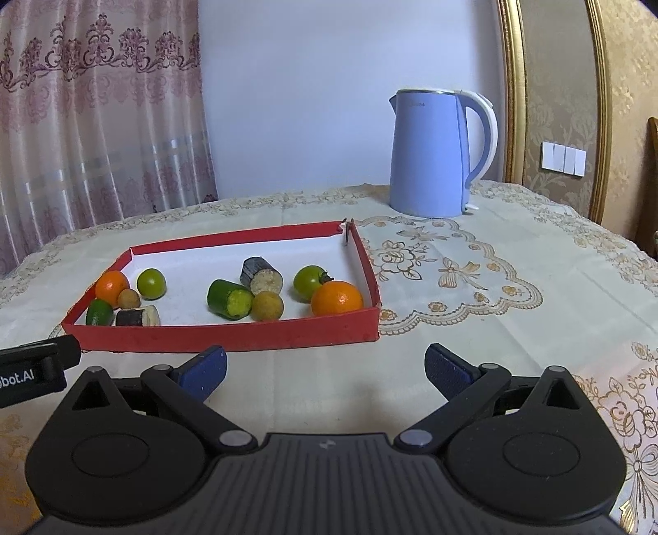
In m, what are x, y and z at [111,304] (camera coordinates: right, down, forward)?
(-0.246, 0.033, 0.287)

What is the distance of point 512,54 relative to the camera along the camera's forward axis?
2.069ft

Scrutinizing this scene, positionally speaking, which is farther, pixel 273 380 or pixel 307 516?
pixel 273 380

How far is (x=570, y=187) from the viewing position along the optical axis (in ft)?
2.48

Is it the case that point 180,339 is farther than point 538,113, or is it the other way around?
point 538,113

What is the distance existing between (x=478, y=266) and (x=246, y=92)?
1181 mm

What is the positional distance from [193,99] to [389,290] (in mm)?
1331

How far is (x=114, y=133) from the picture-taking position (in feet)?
2.64

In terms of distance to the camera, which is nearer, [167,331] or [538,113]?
[167,331]

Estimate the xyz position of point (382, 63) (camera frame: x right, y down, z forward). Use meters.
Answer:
(0.196, -0.753, 0.900)

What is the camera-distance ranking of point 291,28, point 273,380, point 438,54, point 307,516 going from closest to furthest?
1. point 307,516
2. point 273,380
3. point 438,54
4. point 291,28

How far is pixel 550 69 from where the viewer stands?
60.7 cm

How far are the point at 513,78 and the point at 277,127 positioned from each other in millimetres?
907

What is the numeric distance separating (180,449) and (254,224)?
497mm

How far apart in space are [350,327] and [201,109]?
1.35 meters

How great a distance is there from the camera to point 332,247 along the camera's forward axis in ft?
1.31

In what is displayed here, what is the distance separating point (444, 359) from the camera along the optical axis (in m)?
0.11

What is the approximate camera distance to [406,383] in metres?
0.21

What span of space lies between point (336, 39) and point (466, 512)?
1.25 meters

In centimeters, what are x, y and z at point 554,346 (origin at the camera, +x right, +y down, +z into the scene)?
(20.6, 6.4, 21.8)

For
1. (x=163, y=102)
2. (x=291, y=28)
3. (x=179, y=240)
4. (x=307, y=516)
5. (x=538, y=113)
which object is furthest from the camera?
(x=163, y=102)

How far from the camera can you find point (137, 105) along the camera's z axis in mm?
874

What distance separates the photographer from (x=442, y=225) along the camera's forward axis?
1.569ft
